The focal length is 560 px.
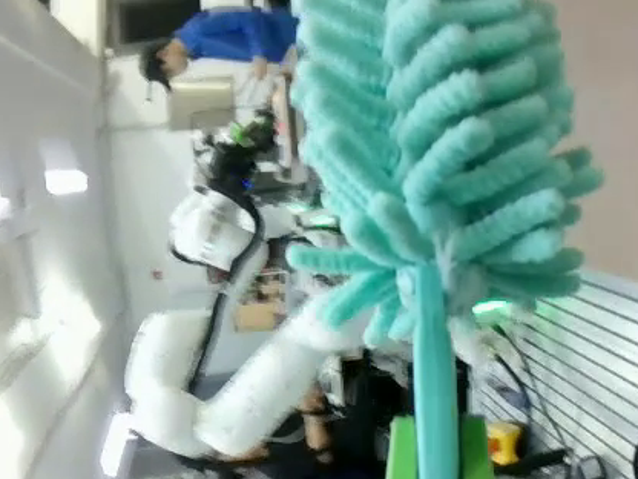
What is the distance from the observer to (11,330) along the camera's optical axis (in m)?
2.945

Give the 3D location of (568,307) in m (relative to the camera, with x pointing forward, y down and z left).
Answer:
(0.791, 0.100, -0.381)

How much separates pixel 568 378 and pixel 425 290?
780mm

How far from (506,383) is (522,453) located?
13.8cm

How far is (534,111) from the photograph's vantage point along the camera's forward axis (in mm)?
125

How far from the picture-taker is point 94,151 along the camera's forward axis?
17.597 ft

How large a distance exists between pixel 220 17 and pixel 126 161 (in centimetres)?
369.7

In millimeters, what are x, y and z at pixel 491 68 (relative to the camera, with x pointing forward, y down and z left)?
(127, -42, -41)

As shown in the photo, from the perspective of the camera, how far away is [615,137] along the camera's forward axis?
0.476 metres

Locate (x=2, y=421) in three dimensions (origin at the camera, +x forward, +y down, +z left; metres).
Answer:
(2.595, 0.934, 1.750)

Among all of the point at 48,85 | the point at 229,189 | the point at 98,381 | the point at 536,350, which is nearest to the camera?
the point at 536,350

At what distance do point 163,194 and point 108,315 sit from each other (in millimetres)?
1448

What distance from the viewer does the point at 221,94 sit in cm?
586.3

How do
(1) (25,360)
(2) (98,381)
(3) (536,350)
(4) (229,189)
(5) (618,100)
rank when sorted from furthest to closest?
(2) (98,381), (1) (25,360), (4) (229,189), (3) (536,350), (5) (618,100)

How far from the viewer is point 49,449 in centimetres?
320.9

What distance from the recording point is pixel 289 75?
2.292 m

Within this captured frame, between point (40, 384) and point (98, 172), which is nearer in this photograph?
point (40, 384)

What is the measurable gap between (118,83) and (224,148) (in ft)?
17.362

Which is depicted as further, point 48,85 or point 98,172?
point 98,172

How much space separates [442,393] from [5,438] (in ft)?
10.473

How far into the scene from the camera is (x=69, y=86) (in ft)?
14.770

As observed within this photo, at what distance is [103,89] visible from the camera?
18.443ft

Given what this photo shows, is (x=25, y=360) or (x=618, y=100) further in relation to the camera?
(x=25, y=360)
